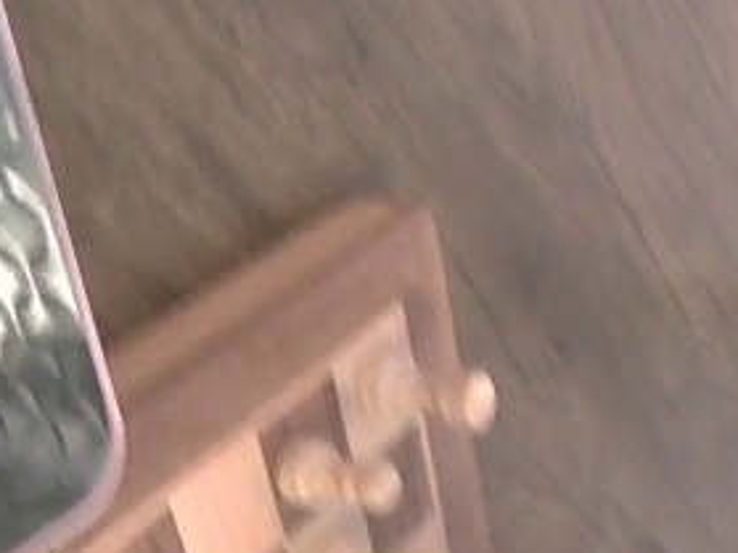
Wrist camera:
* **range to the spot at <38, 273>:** 163 millimetres
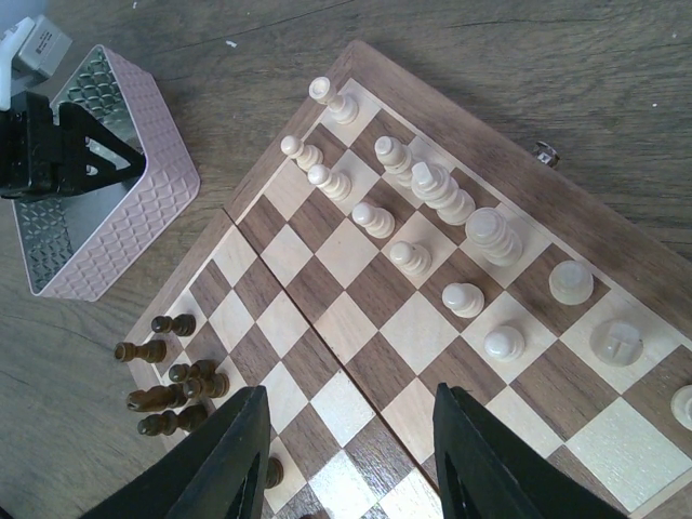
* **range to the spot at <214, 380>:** 266 millimetres
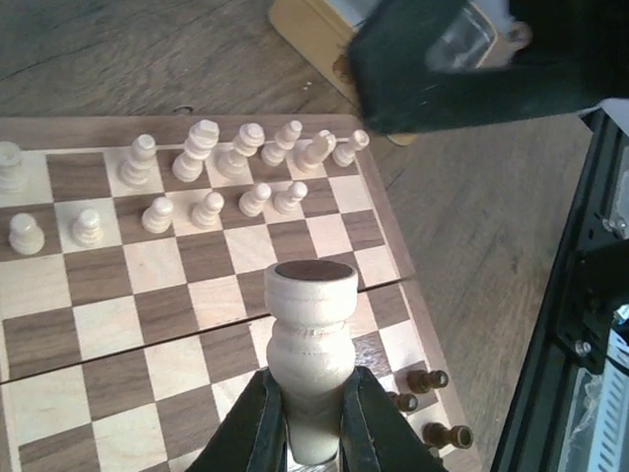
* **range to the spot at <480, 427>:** 362 millimetres
